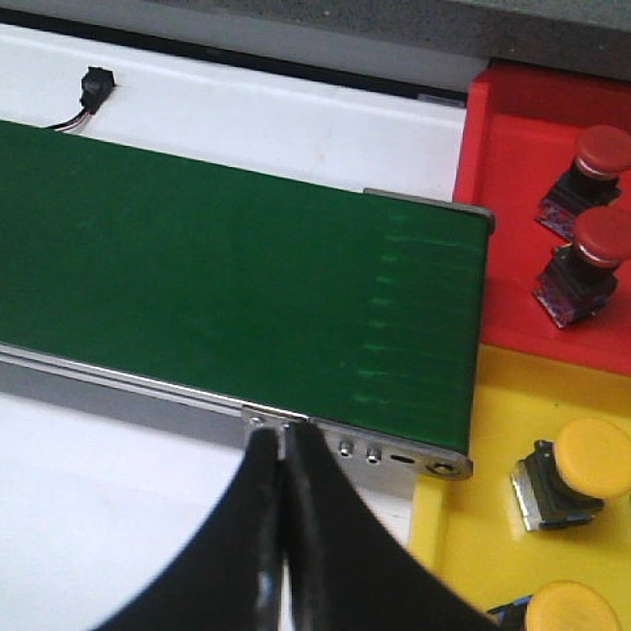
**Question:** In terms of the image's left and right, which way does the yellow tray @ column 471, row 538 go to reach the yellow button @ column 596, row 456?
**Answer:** right

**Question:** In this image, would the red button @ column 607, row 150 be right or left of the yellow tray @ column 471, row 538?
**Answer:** right

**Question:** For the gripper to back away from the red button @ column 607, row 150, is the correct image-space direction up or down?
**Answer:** down

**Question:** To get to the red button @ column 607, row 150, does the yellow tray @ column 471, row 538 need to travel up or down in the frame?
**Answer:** up

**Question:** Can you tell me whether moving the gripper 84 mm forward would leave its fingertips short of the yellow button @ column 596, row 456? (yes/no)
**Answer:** yes

